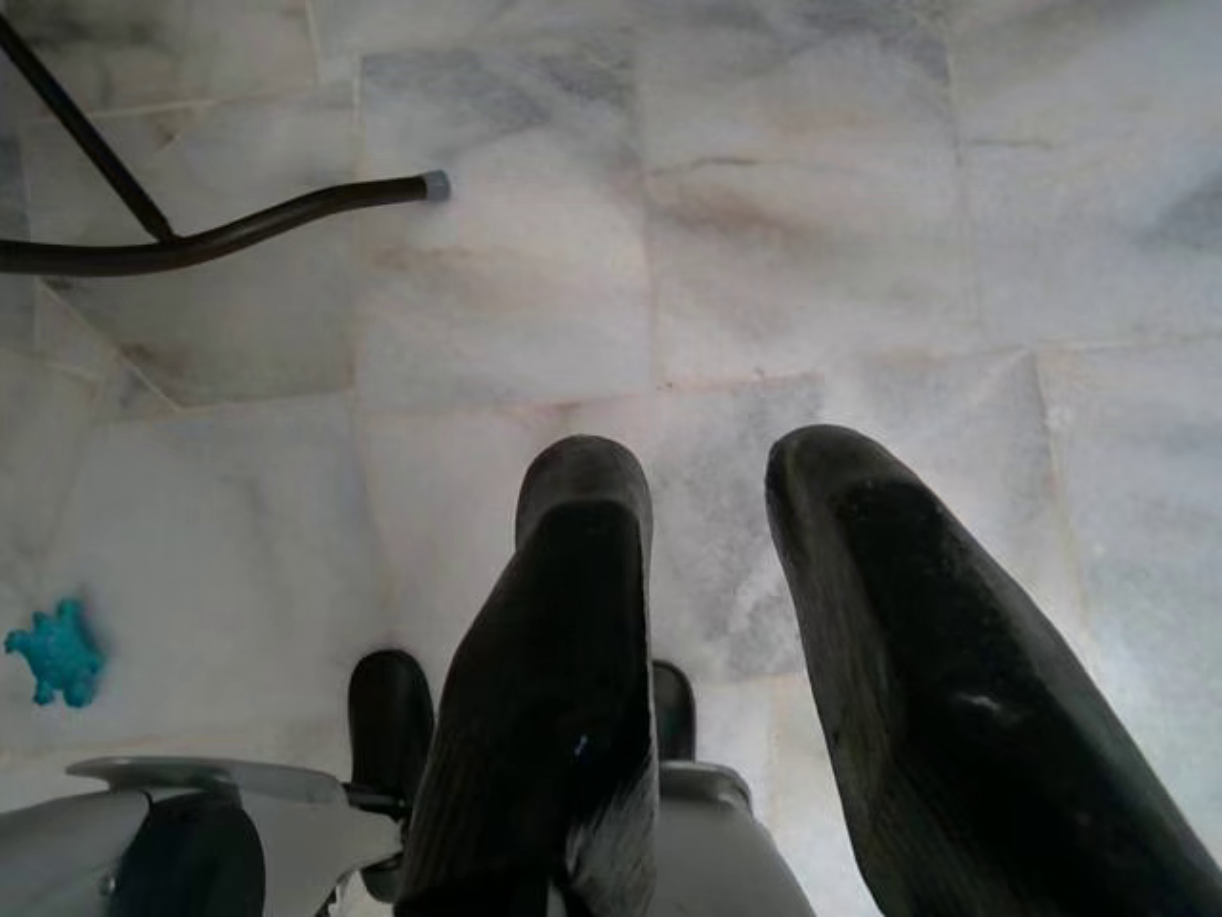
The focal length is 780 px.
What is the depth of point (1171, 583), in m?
0.62
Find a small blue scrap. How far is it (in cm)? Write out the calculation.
Position in the image: (56, 654)
Edge pixels: (38, 612), (82, 708)
Size in the image = sqrt((82 - 38)**2 + (708 - 612)**2) = 106 px
True size ~ 9.0 cm
Distance from the camera = focal length * true size / size in the image = 780 * 9.0 / 106 = 66.2 cm
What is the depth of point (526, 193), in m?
0.70
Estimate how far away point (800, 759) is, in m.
0.61
